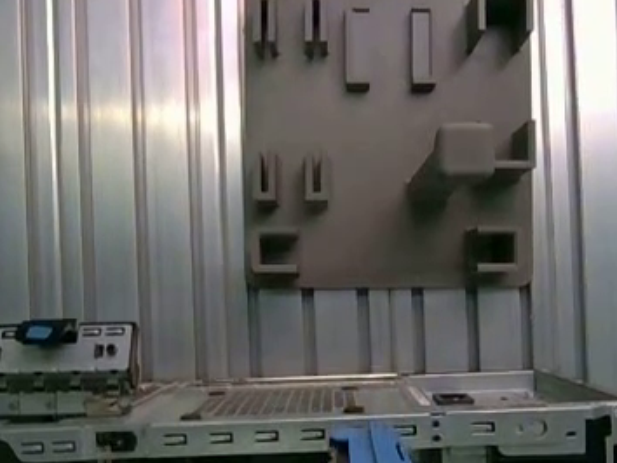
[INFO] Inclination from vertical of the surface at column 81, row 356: 68°
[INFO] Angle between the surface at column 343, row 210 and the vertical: 88°
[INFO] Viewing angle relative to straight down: 6°
